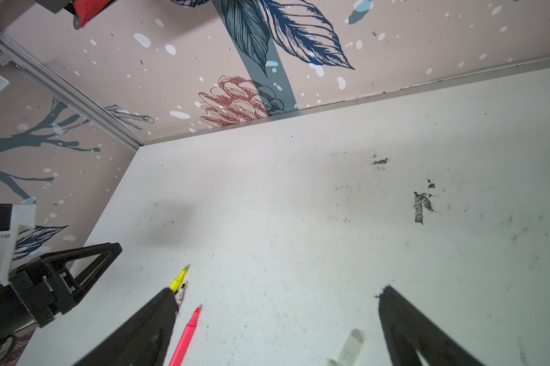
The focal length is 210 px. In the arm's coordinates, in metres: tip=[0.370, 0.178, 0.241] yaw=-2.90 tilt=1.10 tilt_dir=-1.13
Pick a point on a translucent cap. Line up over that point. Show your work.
Translucent cap: at (350, 346)
Going straight down, the gripper lands at: (341, 321)
Gap right in the picture ≈ 0.006 m
Gap up in the picture ≈ -0.025 m
Picture right, in the arm's axes = (cos(yaw), sin(yaw)) = (cos(-2.90), sin(-2.90)) = (-0.971, -0.239)
Picture up, in the arm's axes = (-sin(yaw), cos(yaw)) = (0.239, -0.971)
Move = gap right × picture right + gap up × picture up = 0.006 × (-0.971, -0.239) + (-0.025) × (0.239, -0.971) = (-0.012, 0.023) m
Goal = tip + move = (0.370, 0.178) + (-0.012, 0.023) = (0.358, 0.201) m
Length of the move = √((-0.012)² + 0.023²) = 0.026 m
Lined up to begin with (within 0.02 m)? 0.026 ≥ 0.02, so no
